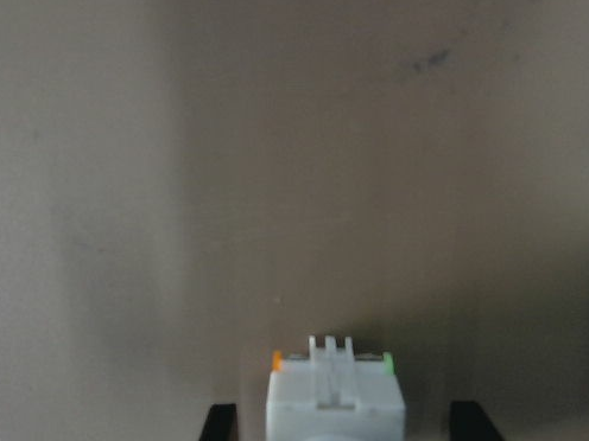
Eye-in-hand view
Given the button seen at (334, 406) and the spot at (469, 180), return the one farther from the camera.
The spot at (469, 180) is farther.
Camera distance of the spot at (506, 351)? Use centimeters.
Looks like 15.0 cm.
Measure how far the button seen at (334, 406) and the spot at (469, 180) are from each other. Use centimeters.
Around 6.5 cm.
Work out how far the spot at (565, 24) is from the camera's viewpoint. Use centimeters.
Looks like 13.0 cm.
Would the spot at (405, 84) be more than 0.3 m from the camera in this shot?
No.
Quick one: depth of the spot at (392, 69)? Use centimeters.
I'd estimate 13.3 cm.
